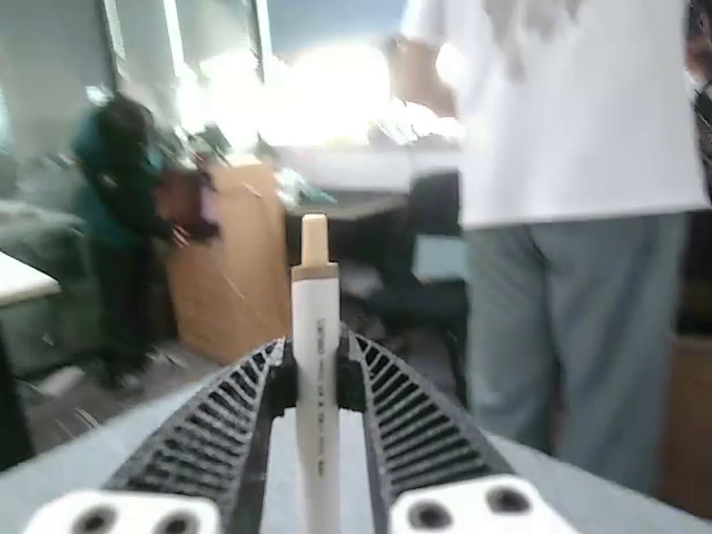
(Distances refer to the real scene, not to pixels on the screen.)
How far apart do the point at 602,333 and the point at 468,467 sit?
0.801 metres

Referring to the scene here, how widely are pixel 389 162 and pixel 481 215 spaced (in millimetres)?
1563

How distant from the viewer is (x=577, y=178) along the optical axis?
0.706 meters

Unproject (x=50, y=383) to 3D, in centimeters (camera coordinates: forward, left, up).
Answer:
(211.3, 124.2, -49.9)

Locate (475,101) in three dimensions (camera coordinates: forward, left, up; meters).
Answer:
(0.779, -0.194, 0.248)

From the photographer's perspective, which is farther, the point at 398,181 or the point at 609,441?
the point at 398,181

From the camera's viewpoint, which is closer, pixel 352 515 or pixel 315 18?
pixel 352 515

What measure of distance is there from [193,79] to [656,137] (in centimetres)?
232.2

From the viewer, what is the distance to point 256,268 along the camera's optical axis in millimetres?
2040

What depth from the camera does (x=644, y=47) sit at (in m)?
0.639

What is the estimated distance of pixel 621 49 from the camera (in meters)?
0.645

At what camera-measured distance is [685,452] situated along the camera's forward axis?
3.405ft

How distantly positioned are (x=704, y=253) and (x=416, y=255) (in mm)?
1000

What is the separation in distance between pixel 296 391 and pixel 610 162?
2.244ft

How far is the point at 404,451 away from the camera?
9.1 centimetres

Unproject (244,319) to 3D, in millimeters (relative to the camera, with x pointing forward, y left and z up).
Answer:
(2147, 446, -240)

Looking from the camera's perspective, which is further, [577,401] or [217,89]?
[217,89]

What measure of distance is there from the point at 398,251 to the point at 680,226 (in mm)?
1355

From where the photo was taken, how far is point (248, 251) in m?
2.027

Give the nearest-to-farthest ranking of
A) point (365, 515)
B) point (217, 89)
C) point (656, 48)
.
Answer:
point (365, 515)
point (656, 48)
point (217, 89)

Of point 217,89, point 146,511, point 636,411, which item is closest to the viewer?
point 146,511

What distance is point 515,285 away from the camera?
2.820 feet

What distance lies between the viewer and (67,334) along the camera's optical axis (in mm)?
2141
